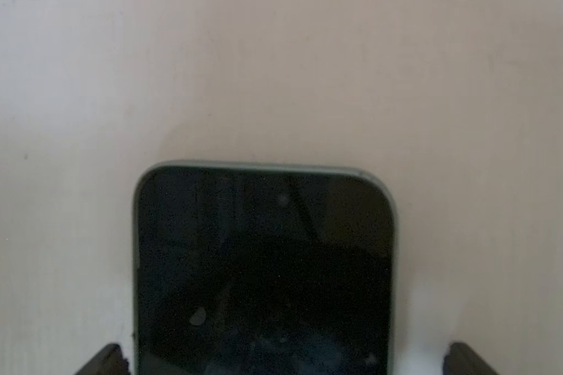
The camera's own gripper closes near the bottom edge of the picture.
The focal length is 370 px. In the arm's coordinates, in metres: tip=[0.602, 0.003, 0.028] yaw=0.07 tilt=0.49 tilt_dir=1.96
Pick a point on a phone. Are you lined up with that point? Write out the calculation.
Phone: at (264, 262)
Spot straight below the gripper: (287, 356)
Gap right in the image: about -0.005 m
Gap up in the image: about 0.023 m
Image right, in the arm's axes = (cos(yaw), sin(yaw)) = (cos(0.07), sin(0.07)) = (0.998, 0.070)
Image up, in the arm's axes = (-sin(yaw), cos(yaw)) = (-0.070, 0.998)
Move = gap right * image right + gap up * image up = -0.005 * (0.998, 0.070) + 0.023 * (-0.070, 0.998) = (-0.007, 0.023) m
Target = tip + move = (0.602, 0.003) + (-0.007, 0.023) = (0.595, 0.026) m
Length of the move = sqrt((-0.007)^2 + 0.023^2) = 0.024 m
Lined up (within 0.02 m)? 0.024 >= 0.02, so no
